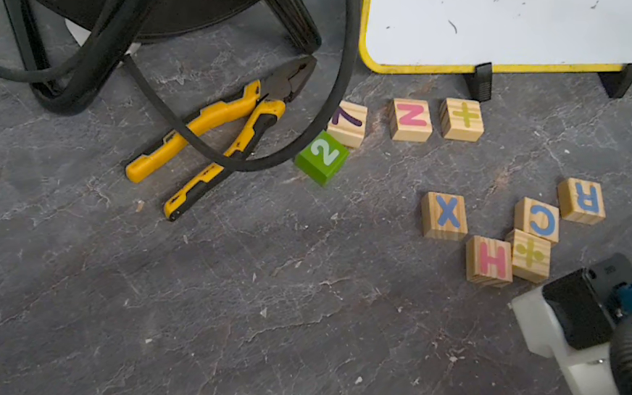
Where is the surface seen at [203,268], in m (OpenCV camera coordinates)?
(-0.077, 0.046, 0.322)

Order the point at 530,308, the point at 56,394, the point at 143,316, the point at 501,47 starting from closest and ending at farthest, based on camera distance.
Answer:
the point at 530,308 → the point at 56,394 → the point at 143,316 → the point at 501,47

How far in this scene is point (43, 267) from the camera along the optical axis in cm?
29.6

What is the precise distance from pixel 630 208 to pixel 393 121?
0.218m

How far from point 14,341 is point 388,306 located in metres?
0.244

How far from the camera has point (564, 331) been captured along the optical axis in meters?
0.230

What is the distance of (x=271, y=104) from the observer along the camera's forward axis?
0.378 m

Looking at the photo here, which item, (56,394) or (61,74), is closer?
(56,394)

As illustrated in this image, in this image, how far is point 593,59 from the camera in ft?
1.542

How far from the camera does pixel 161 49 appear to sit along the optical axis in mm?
397

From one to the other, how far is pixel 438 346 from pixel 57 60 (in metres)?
0.343

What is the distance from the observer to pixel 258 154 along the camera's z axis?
0.376m

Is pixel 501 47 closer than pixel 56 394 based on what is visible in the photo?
No

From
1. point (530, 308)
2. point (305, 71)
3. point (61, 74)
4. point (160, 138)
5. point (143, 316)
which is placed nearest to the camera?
point (530, 308)

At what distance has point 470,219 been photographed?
0.395 meters

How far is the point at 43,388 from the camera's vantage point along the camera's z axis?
26.3 cm

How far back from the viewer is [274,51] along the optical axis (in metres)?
0.424

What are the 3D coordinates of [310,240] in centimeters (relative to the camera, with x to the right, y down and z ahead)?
(-0.5, 3.0, 35.2)

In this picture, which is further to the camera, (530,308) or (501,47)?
(501,47)

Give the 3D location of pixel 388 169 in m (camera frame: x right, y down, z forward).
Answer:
(0.056, -0.018, 0.398)

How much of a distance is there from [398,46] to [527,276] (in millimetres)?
193

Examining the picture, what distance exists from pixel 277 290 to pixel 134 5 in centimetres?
18.3

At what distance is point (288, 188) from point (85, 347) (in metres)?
0.174
